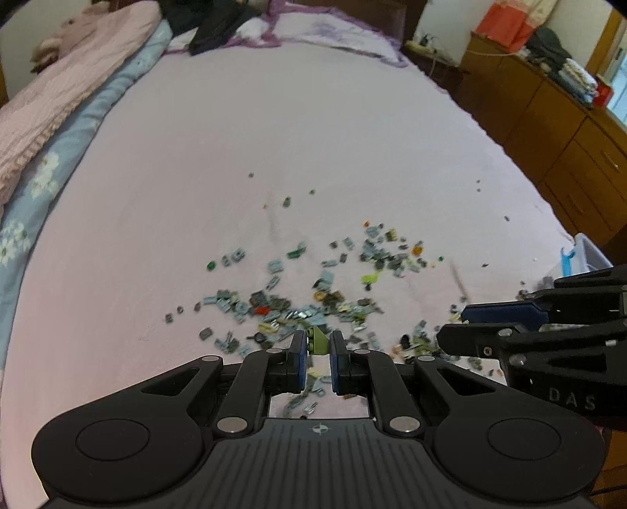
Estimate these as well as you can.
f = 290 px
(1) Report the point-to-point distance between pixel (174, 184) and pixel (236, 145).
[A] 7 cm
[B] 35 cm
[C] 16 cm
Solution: C
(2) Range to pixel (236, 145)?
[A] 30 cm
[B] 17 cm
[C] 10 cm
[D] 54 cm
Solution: D
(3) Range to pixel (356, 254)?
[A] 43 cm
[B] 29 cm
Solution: A
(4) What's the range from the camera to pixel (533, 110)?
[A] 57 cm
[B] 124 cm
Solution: B
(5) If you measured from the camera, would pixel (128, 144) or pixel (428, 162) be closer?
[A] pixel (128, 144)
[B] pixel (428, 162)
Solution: A
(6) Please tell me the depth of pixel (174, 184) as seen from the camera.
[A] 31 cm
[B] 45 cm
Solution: B
